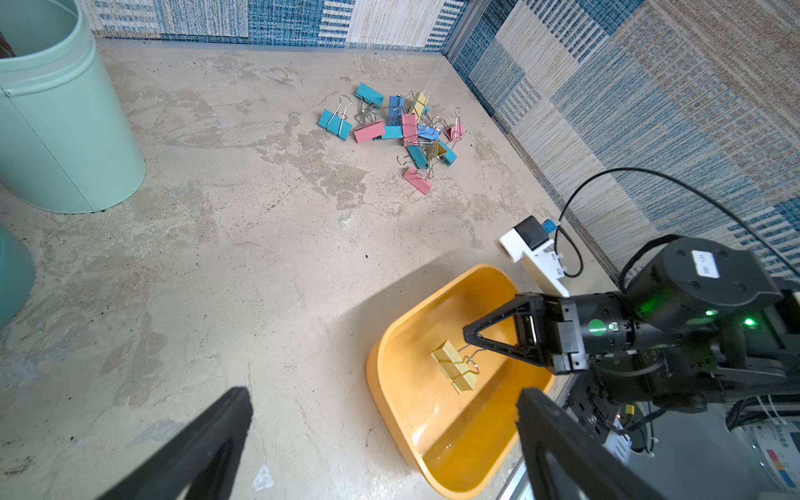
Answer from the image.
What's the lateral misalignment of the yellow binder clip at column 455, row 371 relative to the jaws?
Should be 8.0 centimeters to the right.
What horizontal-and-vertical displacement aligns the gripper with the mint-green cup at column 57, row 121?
Slide 24.3 centimeters to the left and 7.0 centimeters up.
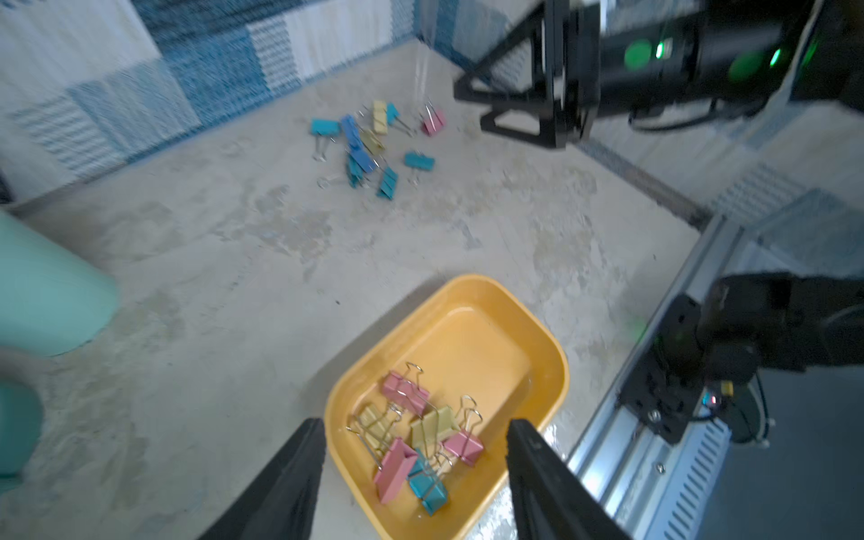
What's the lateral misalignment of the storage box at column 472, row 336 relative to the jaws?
Should be 6.9 centimeters to the right.
